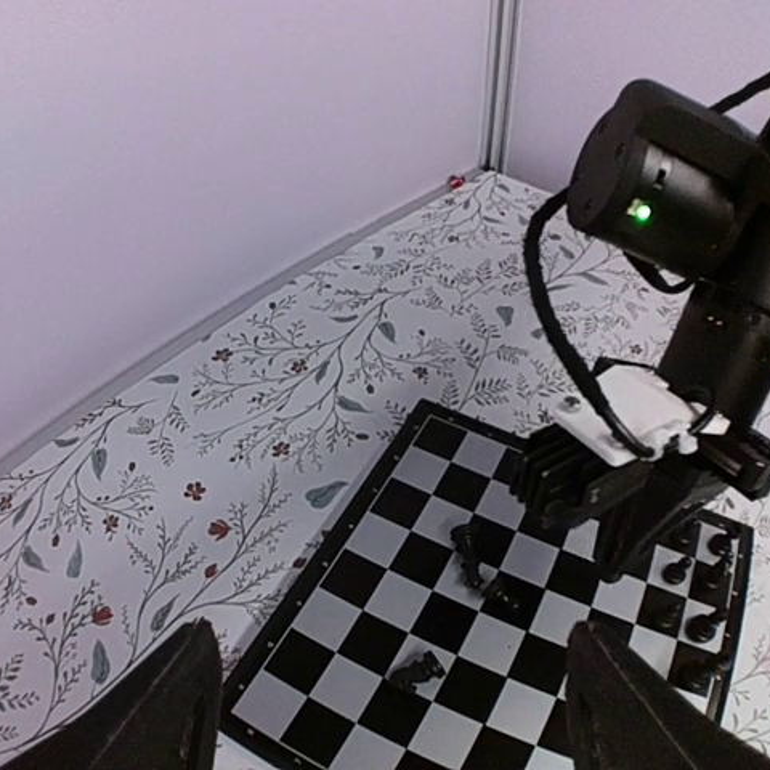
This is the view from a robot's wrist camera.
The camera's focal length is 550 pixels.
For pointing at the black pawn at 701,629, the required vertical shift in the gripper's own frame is down.
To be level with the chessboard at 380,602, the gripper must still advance 0.163 m.
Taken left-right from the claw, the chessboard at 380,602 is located 0.008 m left.
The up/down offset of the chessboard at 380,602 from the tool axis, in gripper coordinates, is 0.172 m down.
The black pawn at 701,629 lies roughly 0.292 m from the fingertips.
